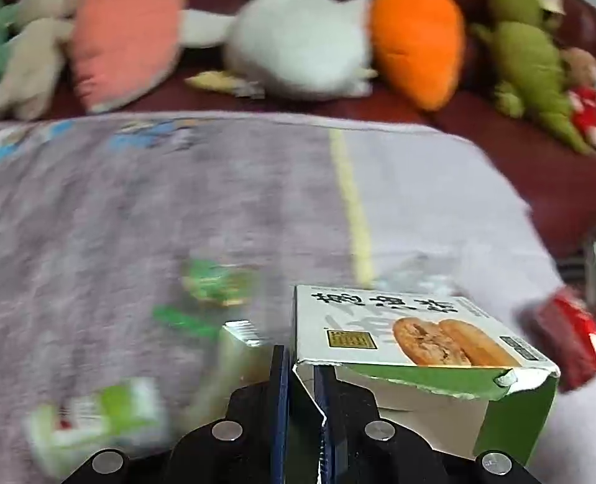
Please tell me the depth of the cloth-covered table near 59,245 as seen from the camera. Give it in centimetres. Answer: 32.9
How far does the camera sit from the dark red sofa near 526,150 (centimetres)? Answer: 72.8
Report the depth value at the point at 258,308. Give it in centimetres. Answer: 31.2
Taking depth into account, what's the distance between the point at 86,260 and the point at 277,407 (centimetres)? Answer: 31.0
For this image, is the camera closer to the point at 277,407 or not, when compared with the point at 86,260? (Y/N) Answer: Y
Need depth of the point at 311,251 from the camera. Give it in centimetres. Answer: 36.1
What's the distance from my viewpoint to the point at 238,136 (centimetres)? Answer: 47.5
